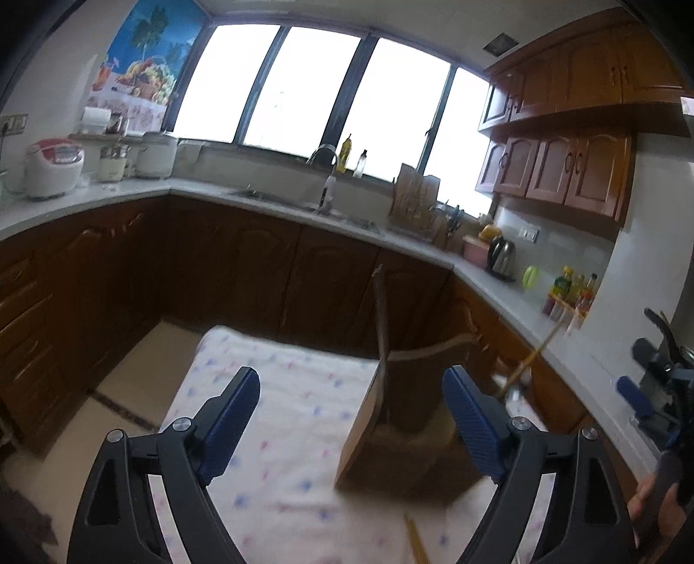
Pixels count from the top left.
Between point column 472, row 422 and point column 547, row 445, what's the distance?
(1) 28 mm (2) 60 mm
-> (1) 28 mm
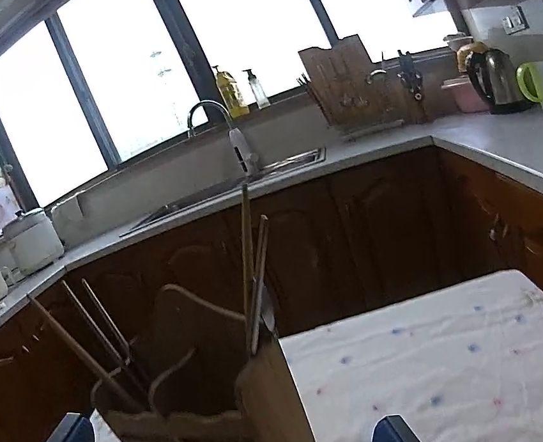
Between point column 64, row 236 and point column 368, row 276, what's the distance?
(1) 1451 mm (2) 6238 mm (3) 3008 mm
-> (1) 1451 mm
